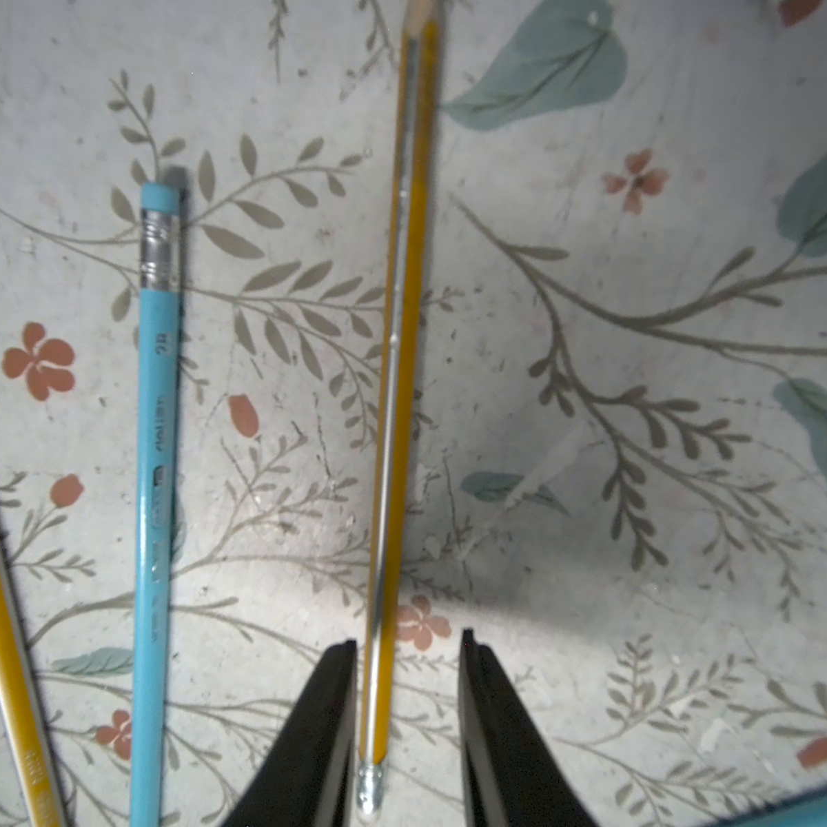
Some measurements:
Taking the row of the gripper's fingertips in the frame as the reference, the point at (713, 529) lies above it.
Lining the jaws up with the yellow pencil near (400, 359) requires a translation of 4 mm left and 52 mm up.
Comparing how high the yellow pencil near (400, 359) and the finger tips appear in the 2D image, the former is higher.
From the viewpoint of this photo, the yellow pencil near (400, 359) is 99 mm away.
